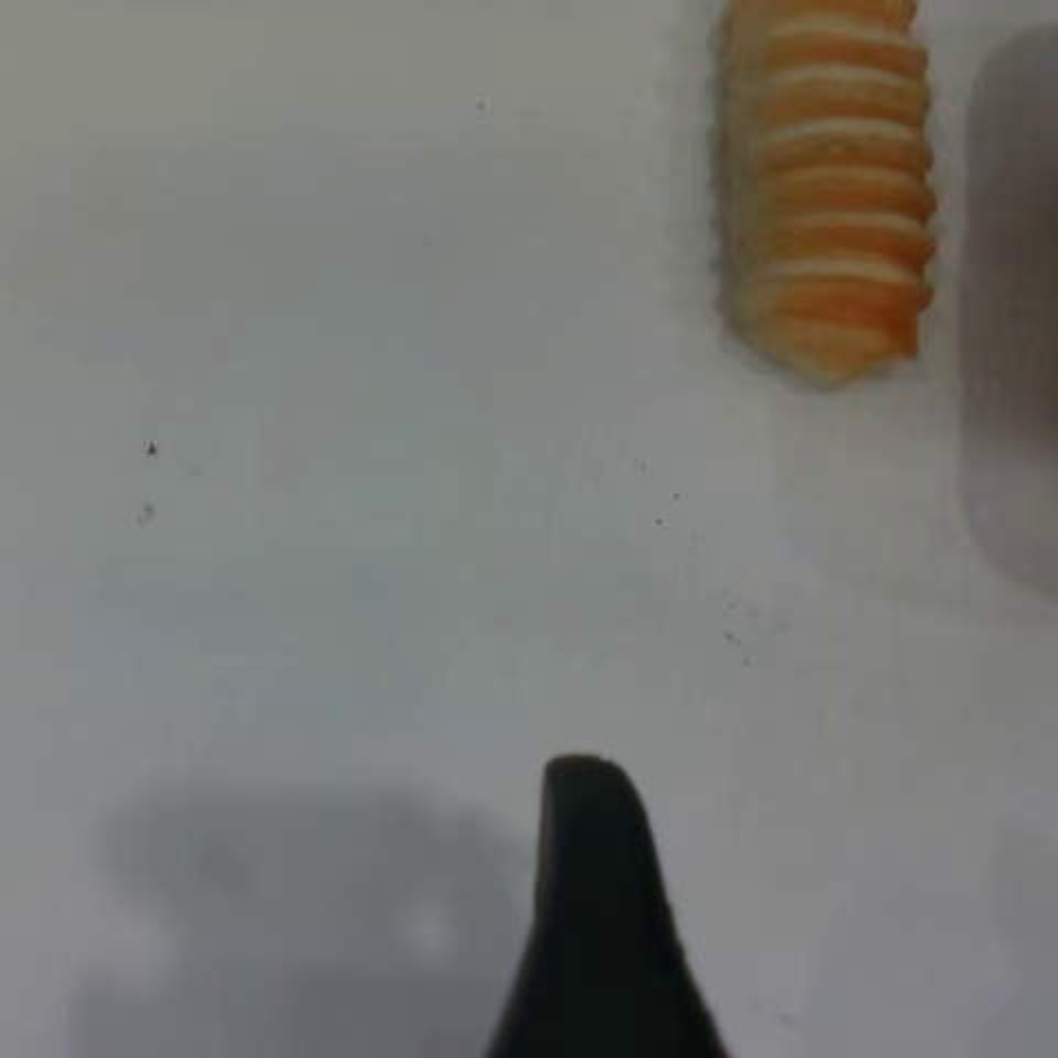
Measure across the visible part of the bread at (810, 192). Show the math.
Actual span ≈ 6.8 cm
Endpoints: (717, 192), (933, 192)
Apparent span = 933 - 717 = 216 px
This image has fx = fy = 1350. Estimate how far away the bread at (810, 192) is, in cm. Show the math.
Distance = focal length * actual span / apparent span = 1350 * 6.8 / 216 = 42.5 cm
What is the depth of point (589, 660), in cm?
42.6
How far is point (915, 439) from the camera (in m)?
0.442
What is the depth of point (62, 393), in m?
0.445
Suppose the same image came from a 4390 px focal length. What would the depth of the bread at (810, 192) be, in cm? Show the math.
Distance = focal length * actual span / apparent span = 4390 * 6.8 / 216 = 138.2 cm
